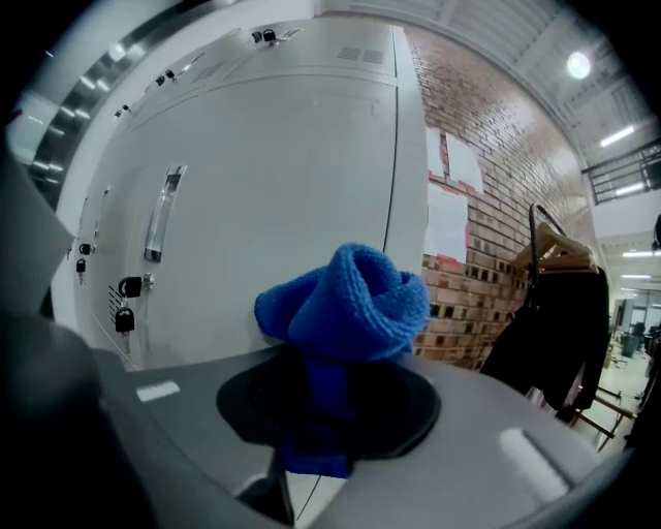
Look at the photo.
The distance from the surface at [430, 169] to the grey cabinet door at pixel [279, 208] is 731 mm.
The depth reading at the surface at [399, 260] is 104 mm.
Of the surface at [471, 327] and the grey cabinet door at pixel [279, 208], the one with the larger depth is the surface at [471, 327].
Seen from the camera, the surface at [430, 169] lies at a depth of 543 mm.
